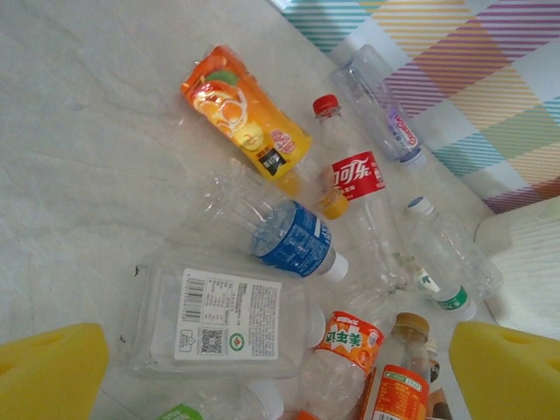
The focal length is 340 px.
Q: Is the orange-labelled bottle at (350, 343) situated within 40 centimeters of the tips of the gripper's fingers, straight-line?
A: yep
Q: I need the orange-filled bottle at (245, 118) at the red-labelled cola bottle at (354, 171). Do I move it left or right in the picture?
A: right
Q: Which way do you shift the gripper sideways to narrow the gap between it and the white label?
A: left
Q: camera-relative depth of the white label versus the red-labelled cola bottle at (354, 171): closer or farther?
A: closer
